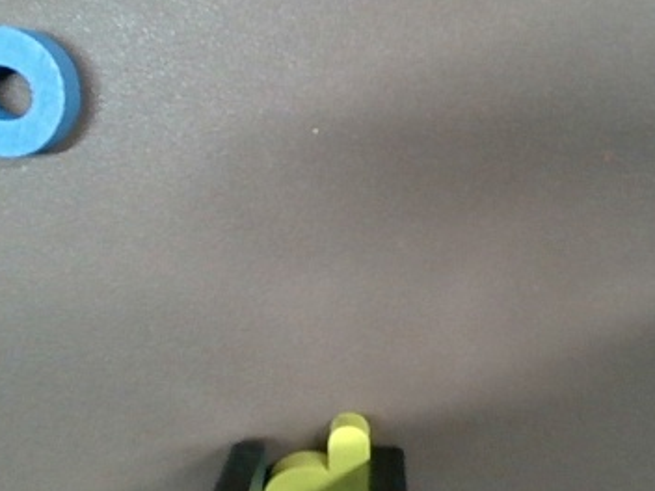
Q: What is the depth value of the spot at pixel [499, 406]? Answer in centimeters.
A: 15.2 cm
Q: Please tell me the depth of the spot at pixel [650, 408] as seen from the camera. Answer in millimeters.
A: 149 mm
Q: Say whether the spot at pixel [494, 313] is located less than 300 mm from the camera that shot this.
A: yes
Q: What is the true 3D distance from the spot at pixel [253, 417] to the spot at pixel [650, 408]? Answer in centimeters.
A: 8.5 cm
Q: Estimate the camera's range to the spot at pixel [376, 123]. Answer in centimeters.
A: 14.3 cm
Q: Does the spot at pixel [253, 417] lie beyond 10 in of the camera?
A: no
